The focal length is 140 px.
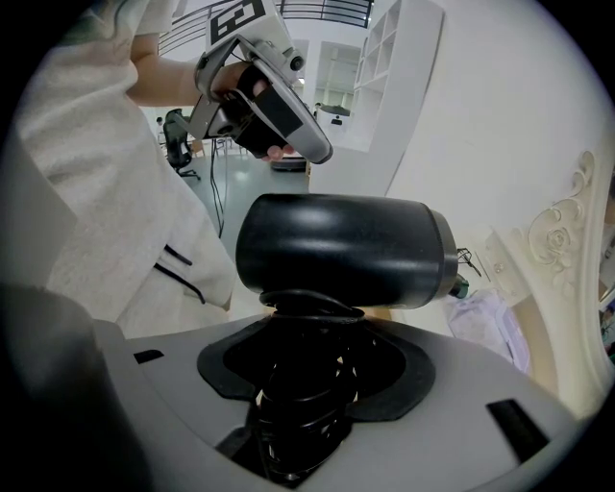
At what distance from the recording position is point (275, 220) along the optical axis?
8.4cm

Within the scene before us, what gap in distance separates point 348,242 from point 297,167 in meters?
2.394

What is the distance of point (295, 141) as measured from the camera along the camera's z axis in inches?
4.19

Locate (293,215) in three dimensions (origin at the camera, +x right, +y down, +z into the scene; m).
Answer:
(-0.010, -0.017, 0.085)

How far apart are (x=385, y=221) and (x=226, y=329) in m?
0.111

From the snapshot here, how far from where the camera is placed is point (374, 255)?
0.073 metres

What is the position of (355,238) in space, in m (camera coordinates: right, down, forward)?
(0.024, -0.003, 0.077)

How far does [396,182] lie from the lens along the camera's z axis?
0.917 meters

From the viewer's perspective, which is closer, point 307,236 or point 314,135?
point 307,236

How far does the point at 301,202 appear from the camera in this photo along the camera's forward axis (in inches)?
3.55

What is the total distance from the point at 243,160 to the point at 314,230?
10.303 ft

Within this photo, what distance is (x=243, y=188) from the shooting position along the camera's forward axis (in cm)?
185.9

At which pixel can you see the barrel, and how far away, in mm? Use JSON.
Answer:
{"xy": [340, 250], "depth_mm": 76}

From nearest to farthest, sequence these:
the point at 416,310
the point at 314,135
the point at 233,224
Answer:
the point at 314,135
the point at 416,310
the point at 233,224

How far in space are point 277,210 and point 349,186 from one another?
3.623 feet

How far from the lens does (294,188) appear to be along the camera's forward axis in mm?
1892

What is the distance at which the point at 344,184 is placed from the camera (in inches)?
41.23

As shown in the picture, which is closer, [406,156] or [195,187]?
[406,156]
